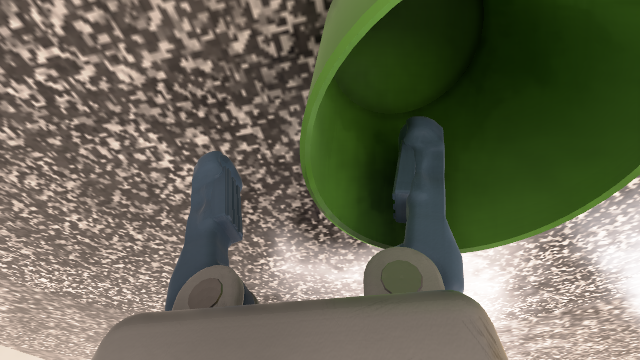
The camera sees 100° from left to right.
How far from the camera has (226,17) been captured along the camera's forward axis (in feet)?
0.426

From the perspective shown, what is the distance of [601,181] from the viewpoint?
74 mm

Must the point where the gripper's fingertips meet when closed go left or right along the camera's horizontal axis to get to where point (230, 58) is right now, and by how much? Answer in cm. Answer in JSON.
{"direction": "left", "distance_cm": 4.5}

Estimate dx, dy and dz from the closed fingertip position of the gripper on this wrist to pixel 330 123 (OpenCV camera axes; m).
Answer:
(0.007, -0.011, -0.015)

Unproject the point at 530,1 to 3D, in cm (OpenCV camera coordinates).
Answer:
(6.8, -5.8, 8.7)

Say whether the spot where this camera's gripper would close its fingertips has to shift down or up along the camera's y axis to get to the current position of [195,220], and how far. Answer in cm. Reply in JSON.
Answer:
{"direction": "down", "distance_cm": 2.6}

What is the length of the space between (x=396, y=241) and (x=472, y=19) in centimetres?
10.6

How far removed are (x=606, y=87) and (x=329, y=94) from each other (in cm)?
8.7

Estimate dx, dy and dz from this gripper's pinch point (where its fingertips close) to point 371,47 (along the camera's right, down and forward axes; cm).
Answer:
(2.7, -5.2, 0.7)

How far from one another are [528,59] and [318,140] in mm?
84

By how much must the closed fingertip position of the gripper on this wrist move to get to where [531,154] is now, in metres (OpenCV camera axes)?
(0.076, 0.003, -0.028)

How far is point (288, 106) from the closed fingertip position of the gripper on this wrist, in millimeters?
52

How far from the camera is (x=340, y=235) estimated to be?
24.6cm

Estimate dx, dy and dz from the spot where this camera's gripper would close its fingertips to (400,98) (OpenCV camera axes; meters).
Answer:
(0.046, -0.032, 0.024)

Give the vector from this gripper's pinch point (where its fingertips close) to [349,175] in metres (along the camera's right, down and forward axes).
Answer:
(0.014, 0.010, -0.020)

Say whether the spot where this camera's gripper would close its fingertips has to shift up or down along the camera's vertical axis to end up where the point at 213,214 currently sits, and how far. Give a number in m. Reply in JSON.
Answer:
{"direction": "down", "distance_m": 0.024}

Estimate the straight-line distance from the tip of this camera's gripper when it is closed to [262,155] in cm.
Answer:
7.3

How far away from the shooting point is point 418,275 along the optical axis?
6.2cm

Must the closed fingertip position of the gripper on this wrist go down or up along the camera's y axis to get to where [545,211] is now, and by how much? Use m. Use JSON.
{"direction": "down", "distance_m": 0.022}

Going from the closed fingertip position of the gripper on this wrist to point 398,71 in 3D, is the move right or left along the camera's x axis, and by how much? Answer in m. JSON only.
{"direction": "right", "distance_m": 0.042}
